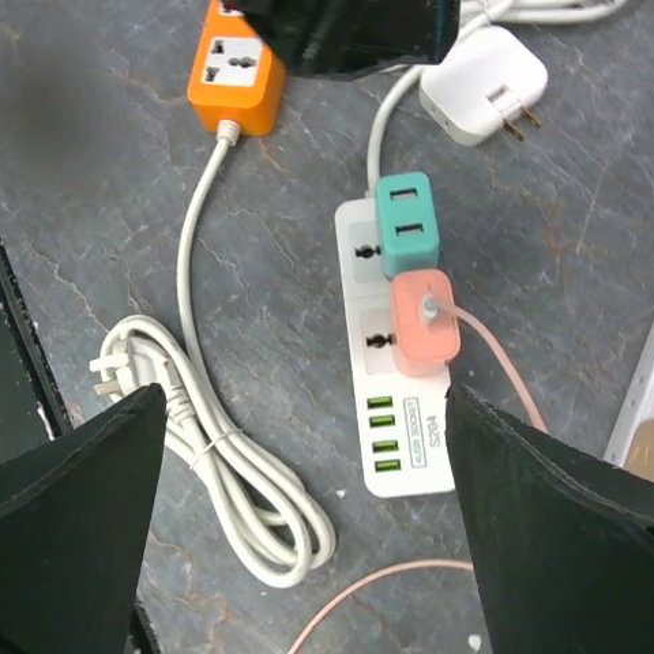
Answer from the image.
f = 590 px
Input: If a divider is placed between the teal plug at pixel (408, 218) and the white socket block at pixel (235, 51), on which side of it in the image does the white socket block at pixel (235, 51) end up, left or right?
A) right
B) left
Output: B)
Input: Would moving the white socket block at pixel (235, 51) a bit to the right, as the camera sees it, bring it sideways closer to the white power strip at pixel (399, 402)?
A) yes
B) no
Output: A)
